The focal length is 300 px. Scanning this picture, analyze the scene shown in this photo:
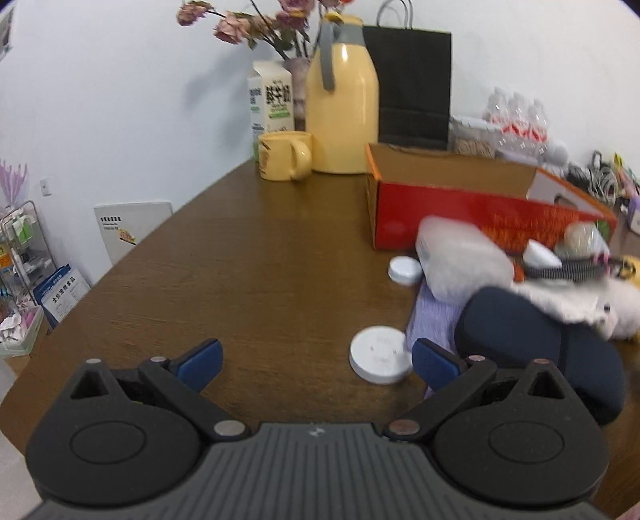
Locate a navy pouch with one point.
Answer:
(540, 352)

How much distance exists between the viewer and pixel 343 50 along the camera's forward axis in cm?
42.3

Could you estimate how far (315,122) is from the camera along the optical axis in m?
0.500

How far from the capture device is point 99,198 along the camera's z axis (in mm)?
942

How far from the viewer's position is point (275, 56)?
0.635 meters

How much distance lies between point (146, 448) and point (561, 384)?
113mm

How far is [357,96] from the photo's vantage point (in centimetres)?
46.3

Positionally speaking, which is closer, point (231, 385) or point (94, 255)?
point (231, 385)

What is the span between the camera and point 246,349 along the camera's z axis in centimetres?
19.0

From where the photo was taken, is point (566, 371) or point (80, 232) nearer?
point (566, 371)

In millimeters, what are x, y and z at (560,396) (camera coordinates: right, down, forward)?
(73, 39, 61)

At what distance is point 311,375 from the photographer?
172 mm

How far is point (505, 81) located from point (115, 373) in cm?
91.4

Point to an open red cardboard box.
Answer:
(440, 208)

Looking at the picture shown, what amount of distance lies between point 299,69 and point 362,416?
2.092 feet

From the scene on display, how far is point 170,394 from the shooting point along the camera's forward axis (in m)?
0.071

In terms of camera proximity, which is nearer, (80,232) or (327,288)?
(327,288)

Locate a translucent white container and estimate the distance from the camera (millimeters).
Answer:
(460, 260), 196 millimeters

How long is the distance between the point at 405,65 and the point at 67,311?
1.598 m

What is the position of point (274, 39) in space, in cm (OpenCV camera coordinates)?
(-9.8, -50.2, 51.4)
